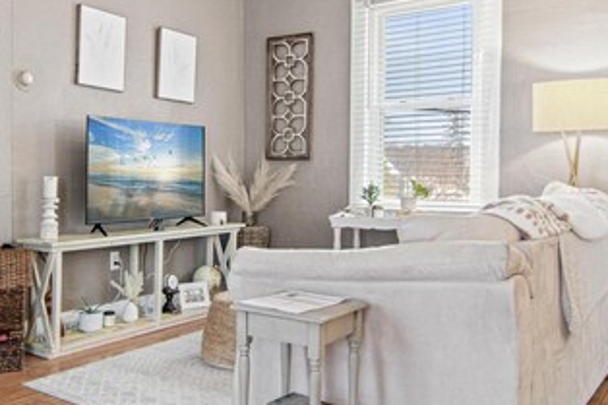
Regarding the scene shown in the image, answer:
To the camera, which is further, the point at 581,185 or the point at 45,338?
the point at 581,185

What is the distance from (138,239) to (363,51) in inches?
94.2

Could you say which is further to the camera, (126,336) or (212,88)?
(212,88)

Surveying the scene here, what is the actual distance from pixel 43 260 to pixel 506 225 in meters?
2.73

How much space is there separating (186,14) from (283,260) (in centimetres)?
335

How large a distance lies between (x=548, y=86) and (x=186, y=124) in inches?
97.4

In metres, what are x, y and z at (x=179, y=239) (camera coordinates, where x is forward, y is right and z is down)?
(4.84, -0.95, 0.28)

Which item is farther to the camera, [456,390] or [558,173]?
[558,173]

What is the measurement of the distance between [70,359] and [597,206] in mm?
2808

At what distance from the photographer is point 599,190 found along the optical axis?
4431mm

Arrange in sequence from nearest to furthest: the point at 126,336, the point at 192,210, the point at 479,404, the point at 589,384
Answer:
the point at 479,404, the point at 589,384, the point at 126,336, the point at 192,210

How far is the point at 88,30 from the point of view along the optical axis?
4.12 metres

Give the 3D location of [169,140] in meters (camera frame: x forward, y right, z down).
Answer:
(4.62, -0.99, -0.45)

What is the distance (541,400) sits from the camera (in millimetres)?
2323

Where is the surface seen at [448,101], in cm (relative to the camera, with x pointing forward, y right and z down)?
(497, 103, -75)

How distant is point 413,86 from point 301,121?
97 centimetres

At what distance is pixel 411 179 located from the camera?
516 cm

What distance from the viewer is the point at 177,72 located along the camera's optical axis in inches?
195

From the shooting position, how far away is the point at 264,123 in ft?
18.8

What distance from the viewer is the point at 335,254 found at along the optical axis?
7.50ft

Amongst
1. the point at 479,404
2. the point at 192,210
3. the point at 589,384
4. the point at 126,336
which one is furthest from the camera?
the point at 192,210

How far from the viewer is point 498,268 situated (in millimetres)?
2011

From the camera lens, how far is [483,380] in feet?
6.85
